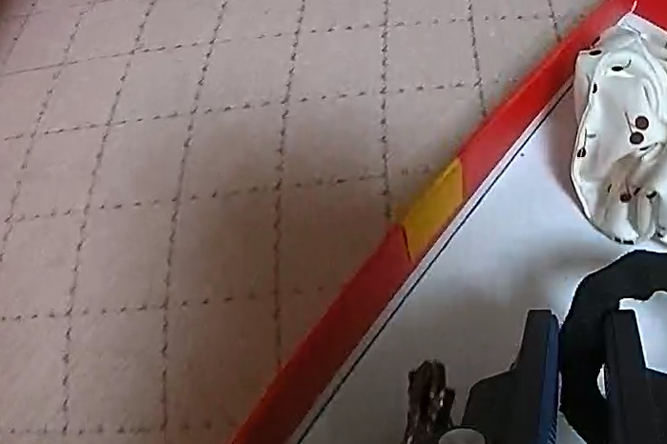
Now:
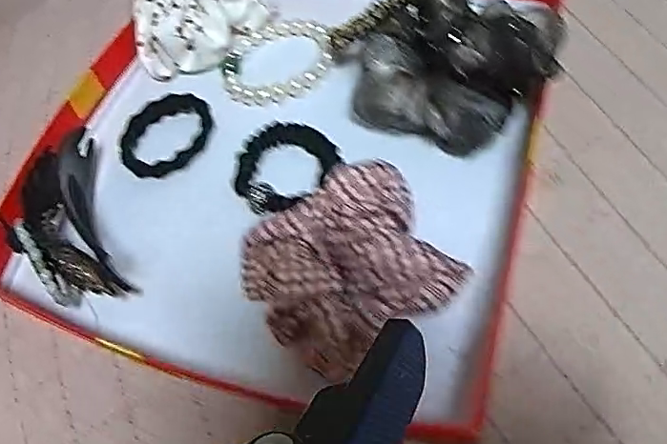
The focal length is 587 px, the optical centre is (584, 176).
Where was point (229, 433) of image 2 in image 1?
out of view
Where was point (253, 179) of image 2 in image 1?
out of view
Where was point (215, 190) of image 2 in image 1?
out of view
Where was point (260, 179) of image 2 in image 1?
out of view
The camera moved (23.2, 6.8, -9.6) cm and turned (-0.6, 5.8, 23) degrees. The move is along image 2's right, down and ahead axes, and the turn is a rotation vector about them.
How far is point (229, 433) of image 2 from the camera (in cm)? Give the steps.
Match in image 1: out of view, so can't triangulate
Depth by eye ≈ 17.4 cm
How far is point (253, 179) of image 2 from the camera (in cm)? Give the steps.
Match in image 1: out of view, so can't triangulate
Depth by eye ≈ 23.8 cm
